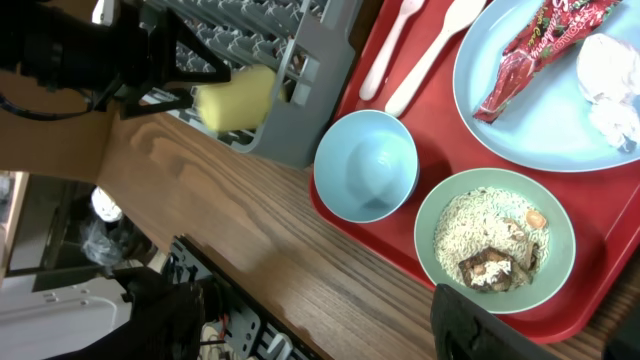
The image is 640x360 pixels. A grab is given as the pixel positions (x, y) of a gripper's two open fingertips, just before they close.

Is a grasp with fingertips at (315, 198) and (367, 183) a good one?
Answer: Yes

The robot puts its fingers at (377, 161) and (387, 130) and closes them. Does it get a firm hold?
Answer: No

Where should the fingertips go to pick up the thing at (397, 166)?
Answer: [[369, 182], [395, 109]]

